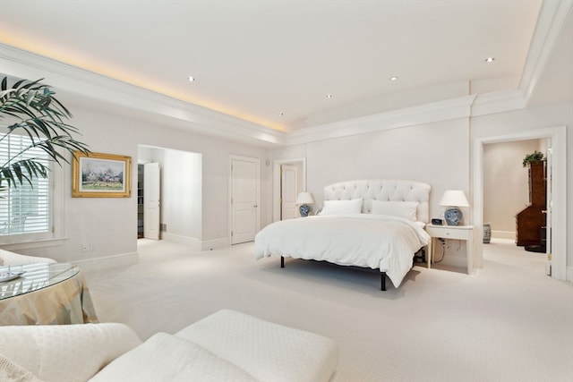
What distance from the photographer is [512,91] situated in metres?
3.94

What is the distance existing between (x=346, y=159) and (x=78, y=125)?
15.1 ft

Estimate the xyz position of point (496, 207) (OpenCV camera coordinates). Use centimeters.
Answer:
(541, 42, 690)

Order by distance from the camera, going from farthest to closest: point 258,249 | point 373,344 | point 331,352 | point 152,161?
point 152,161
point 258,249
point 373,344
point 331,352

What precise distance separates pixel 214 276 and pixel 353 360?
2361 millimetres

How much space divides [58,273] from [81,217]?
229cm

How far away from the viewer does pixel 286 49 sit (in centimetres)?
333

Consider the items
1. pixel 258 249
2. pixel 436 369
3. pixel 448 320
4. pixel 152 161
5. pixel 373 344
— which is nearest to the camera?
pixel 436 369

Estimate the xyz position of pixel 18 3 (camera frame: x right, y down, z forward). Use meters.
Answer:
(-2.48, -1.74, 2.47)

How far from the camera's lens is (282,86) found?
14.6 ft

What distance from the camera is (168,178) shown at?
6.70 metres

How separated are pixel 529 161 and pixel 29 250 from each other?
9.02m

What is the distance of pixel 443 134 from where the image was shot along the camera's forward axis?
4.53m

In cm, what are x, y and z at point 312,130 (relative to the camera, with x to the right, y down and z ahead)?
(58, -138, 606)

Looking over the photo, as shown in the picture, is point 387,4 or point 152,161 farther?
point 152,161

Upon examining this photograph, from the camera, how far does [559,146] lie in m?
3.64

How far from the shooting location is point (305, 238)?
3.60 metres

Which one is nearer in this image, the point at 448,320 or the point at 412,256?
the point at 448,320

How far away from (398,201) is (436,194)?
24.1 inches

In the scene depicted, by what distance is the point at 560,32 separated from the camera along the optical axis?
2.15 metres

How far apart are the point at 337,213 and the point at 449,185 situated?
1.92 meters

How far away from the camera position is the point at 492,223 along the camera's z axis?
6.94m

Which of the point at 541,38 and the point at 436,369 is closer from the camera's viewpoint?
the point at 436,369
